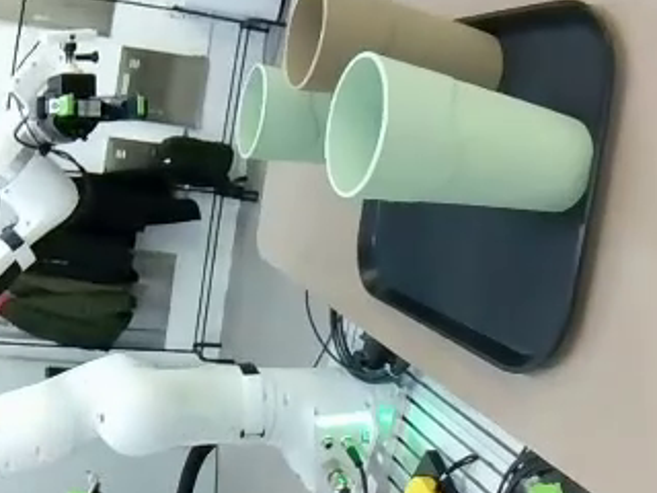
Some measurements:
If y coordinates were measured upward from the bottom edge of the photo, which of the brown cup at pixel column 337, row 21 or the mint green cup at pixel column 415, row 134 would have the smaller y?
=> the mint green cup
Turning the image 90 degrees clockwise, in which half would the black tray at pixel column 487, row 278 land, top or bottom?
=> bottom
